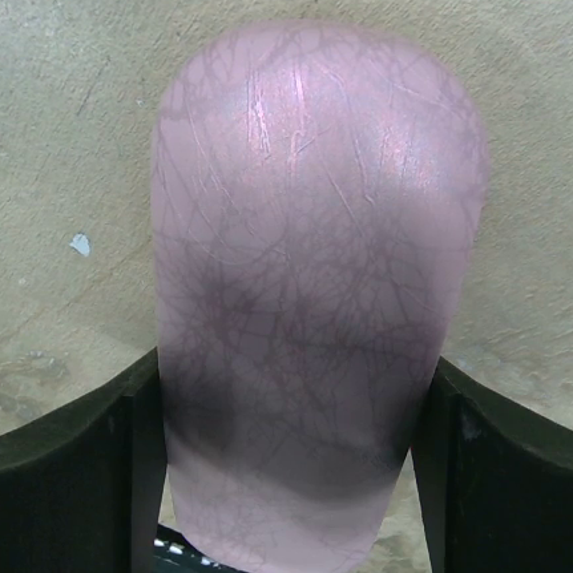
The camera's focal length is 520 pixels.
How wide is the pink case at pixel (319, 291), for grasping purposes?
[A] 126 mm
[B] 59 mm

[B] 59 mm

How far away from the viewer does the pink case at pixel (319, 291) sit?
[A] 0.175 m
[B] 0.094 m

[B] 0.094 m

